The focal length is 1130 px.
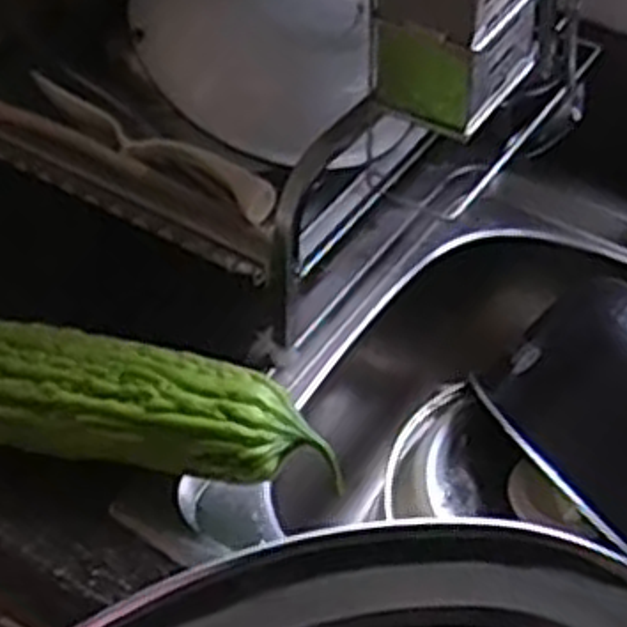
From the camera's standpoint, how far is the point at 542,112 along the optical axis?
71.7 centimetres

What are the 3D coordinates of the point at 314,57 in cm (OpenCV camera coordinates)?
(0.1, -17.0, 76.8)

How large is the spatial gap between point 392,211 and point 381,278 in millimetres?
49

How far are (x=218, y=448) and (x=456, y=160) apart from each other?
13.28 inches

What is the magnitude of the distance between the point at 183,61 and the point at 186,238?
0.406 feet

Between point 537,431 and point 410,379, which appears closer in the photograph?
point 537,431

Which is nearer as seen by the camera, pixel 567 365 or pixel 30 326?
pixel 30 326

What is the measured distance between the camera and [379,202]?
31.35 inches

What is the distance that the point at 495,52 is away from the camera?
603mm

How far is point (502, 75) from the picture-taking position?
62.3 centimetres

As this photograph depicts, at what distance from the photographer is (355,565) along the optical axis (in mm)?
412

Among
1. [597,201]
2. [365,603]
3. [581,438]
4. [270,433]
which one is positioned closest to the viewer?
[365,603]

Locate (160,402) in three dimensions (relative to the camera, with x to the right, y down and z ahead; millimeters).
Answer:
(-81, 48, 603)

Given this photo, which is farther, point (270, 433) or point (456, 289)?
point (456, 289)

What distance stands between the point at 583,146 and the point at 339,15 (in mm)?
203

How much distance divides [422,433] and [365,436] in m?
0.073

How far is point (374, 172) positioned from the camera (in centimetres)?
78.7

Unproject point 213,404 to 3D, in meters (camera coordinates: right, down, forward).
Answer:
(-0.053, 0.049, 0.604)

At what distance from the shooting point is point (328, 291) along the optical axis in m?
0.758

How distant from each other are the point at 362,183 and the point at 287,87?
8.1 centimetres

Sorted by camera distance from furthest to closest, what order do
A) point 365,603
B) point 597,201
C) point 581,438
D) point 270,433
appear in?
point 597,201 > point 581,438 > point 270,433 > point 365,603

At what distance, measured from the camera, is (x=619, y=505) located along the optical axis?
2.291 feet

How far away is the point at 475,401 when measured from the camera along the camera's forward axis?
76.0cm
